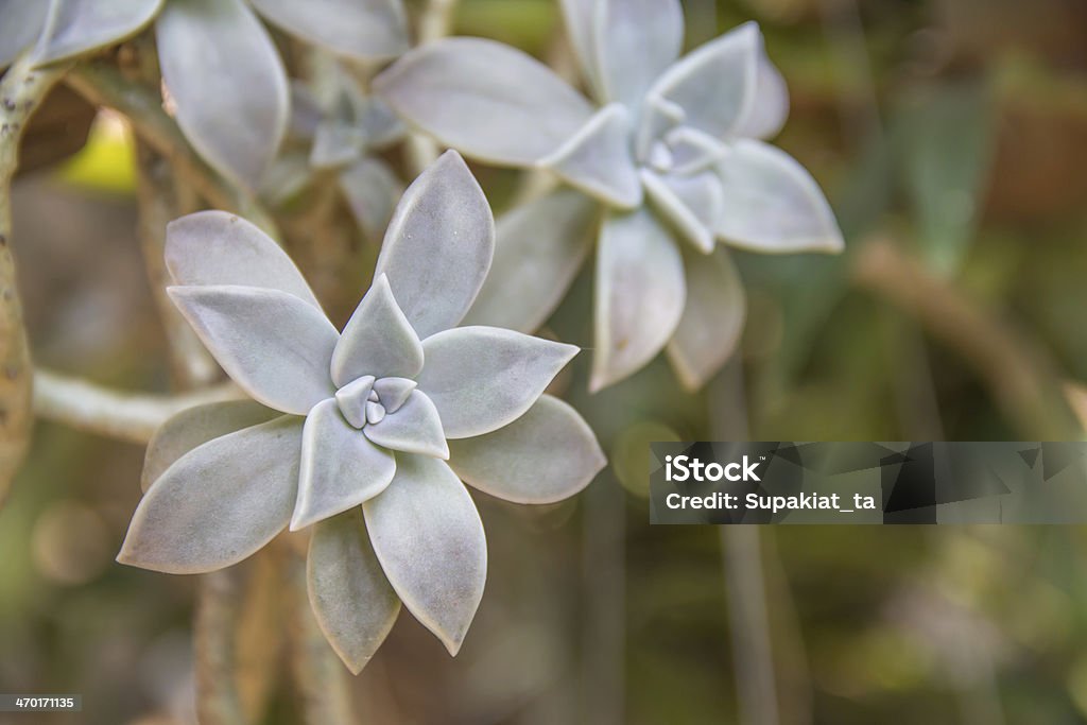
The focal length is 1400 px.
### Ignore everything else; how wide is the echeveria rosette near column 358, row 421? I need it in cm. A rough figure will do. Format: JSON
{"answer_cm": 8}

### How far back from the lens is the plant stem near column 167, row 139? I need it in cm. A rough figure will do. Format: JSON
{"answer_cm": 30}

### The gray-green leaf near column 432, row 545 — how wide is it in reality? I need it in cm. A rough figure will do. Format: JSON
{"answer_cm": 2}

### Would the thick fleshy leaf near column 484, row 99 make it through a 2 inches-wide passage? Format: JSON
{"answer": true}

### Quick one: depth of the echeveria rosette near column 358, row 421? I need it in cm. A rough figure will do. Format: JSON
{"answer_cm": 25}

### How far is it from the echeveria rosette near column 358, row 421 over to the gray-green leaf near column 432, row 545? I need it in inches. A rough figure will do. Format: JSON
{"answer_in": 1}

